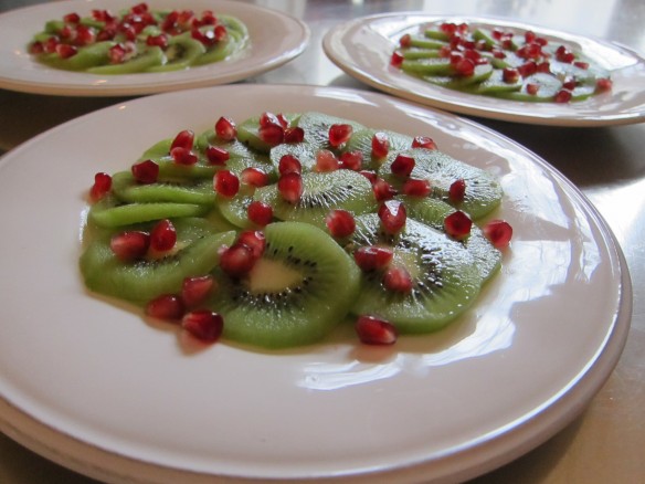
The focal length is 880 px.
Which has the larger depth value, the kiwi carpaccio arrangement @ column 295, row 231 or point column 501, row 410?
The kiwi carpaccio arrangement @ column 295, row 231.
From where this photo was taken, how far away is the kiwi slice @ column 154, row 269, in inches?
10.5 in.
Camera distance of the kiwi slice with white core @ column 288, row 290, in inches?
10.5 in.
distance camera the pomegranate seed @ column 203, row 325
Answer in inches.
9.6 in.
